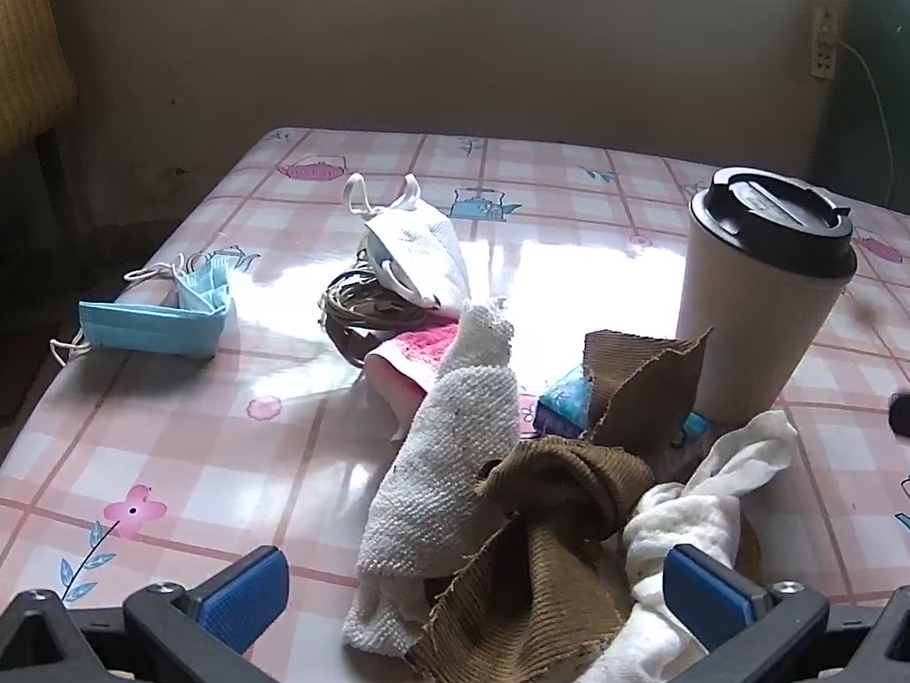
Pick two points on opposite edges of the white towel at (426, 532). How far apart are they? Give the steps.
Actual size ≈ 12.9 cm
Edges: (369, 653), (510, 357)
Size in pixels = √((510 − 369)² + (653 − 357)²) = 328 px
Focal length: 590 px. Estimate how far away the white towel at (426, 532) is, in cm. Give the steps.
Depth = focal length × actual size / size in pixels = 590 × 12.9 / 328 = 23.2 cm
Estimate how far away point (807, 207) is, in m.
0.245
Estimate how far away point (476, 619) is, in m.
0.174
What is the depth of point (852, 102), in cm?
93.7
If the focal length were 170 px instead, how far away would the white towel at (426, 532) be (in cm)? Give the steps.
Depth = focal length × actual size / size in pixels = 170 × 12.9 / 328 = 6.7 cm
